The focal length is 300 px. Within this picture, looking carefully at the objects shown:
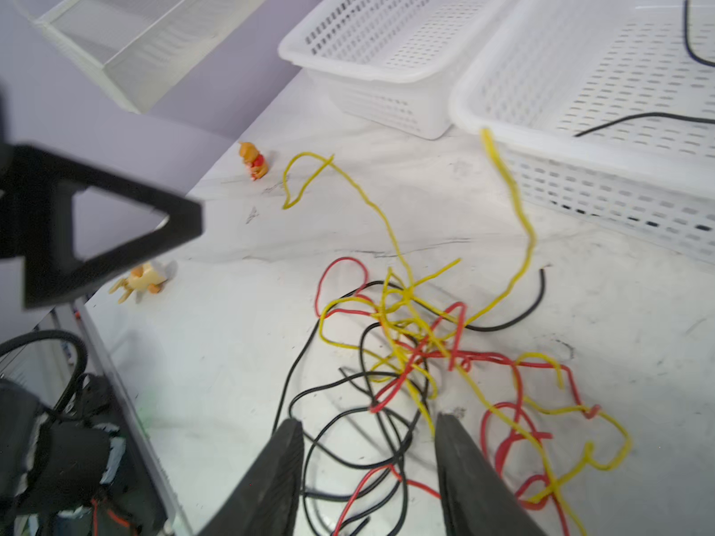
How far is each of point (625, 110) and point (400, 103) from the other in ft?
0.691

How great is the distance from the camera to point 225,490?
255 mm

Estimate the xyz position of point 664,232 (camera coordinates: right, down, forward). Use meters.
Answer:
(0.207, -0.022, 0.196)

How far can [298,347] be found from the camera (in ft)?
0.959

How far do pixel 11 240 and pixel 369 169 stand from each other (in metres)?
0.309

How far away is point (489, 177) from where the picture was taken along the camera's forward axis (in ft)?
0.984

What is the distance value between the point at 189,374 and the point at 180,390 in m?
0.016

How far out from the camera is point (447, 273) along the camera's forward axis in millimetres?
271

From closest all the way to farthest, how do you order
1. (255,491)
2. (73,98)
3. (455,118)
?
(255,491), (455,118), (73,98)

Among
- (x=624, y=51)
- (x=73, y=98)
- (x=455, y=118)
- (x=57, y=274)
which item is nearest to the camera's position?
(x=57, y=274)

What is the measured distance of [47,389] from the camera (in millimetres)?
401

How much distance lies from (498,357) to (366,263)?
0.145 m

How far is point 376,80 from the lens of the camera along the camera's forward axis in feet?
0.906

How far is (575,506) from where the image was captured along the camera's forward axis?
0.572 ft

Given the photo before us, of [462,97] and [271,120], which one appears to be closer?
[462,97]

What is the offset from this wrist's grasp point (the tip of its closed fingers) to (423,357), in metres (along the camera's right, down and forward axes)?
(0.051, 0.018, 0.143)

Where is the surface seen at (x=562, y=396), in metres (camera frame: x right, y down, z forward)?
(0.137, 0.080, 0.199)

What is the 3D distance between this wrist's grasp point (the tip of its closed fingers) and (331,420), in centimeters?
16.9

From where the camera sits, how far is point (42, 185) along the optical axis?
0.428 ft

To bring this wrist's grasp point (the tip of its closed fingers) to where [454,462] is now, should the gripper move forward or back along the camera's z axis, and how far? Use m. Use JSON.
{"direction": "back", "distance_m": 0.019}

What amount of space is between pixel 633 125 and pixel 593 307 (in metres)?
0.173

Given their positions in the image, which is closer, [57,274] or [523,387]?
[57,274]

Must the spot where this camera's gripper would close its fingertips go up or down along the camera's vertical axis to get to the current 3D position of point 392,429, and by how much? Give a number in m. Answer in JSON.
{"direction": "down", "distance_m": 0.065}

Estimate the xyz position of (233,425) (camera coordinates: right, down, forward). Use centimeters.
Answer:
(-11.2, 13.3, 28.0)

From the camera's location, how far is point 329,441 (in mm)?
243

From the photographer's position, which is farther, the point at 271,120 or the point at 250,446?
the point at 271,120

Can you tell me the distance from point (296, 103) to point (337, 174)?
214mm
